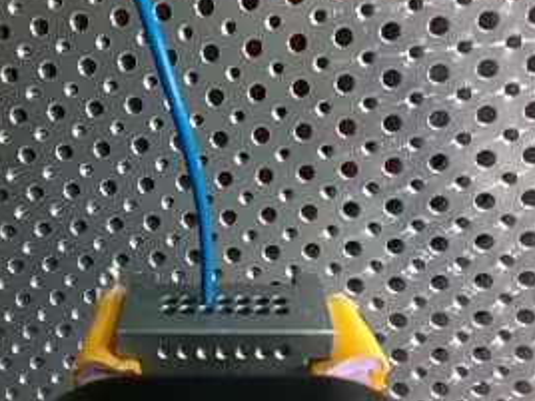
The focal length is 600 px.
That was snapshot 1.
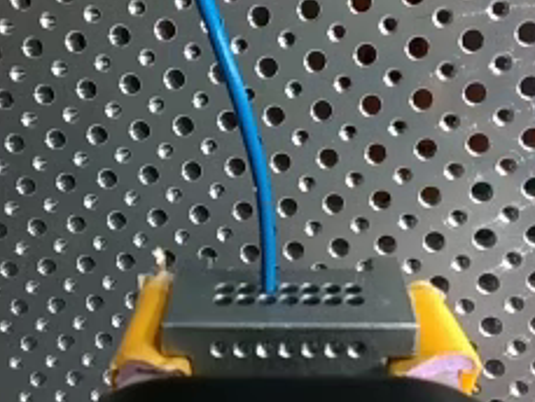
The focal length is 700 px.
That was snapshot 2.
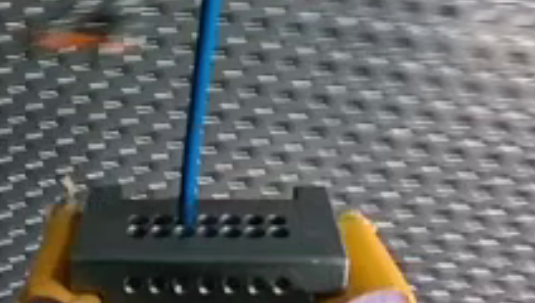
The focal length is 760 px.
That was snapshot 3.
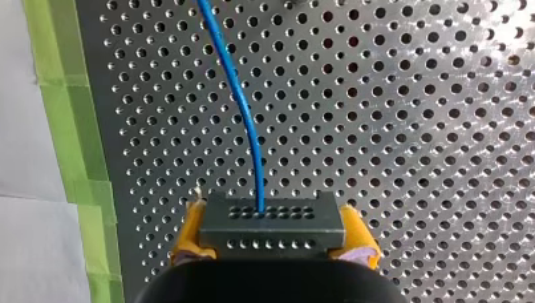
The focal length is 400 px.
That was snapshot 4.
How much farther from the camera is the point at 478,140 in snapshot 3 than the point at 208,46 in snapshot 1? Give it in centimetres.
16.4 cm.
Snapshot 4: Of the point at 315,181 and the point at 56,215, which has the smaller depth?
The point at 315,181.
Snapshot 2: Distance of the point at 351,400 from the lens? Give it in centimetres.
8.3 cm.
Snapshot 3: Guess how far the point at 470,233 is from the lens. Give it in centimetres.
47.0 cm.
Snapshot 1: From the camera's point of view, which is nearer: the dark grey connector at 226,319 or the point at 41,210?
The dark grey connector at 226,319.
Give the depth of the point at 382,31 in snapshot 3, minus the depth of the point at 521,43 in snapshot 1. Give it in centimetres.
15.5 cm.
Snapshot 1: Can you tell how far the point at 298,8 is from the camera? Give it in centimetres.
27.3 cm.
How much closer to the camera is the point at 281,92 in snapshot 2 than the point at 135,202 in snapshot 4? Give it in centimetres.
10.9 cm.
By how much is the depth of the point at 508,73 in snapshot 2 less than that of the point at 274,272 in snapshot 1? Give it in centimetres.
4.1 cm.
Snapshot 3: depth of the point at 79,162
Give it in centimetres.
46.9 cm.
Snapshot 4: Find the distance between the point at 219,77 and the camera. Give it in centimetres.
34.7 cm.
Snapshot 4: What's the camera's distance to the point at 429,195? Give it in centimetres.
35.0 cm.
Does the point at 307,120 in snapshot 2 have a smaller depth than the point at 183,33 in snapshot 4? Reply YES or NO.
YES.
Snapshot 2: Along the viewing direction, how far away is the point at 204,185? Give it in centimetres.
30.7 cm.
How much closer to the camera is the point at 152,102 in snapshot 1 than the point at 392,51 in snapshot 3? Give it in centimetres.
14.2 cm.
